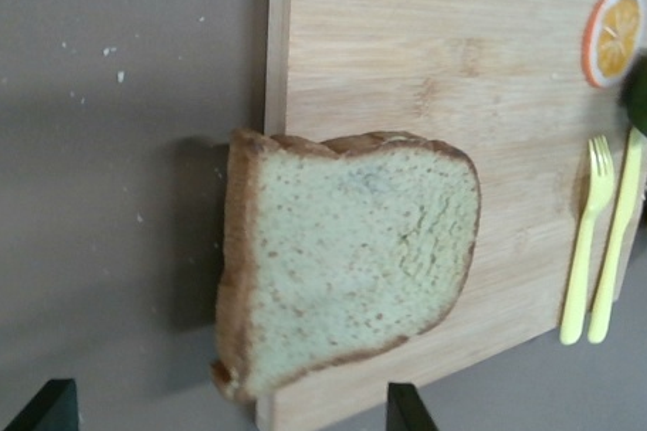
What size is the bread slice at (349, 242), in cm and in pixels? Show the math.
Real span ≈ 10.6 cm
Opposite edges: (342, 361), (356, 136)
Span in pixels = √((356 - 342)² + (361 - 136)²) = 225 px
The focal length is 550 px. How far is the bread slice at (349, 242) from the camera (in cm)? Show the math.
Distance from the camera = focal length · real span / span in pixels = 550 · 10.6 / 225 = 25.9 cm
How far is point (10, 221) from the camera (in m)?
0.20
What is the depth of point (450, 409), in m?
0.38
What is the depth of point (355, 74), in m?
0.24
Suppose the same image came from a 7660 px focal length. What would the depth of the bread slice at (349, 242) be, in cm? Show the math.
Distance from the camera = focal length · real span / span in pixels = 7660 · 10.6 / 225 = 360.9 cm
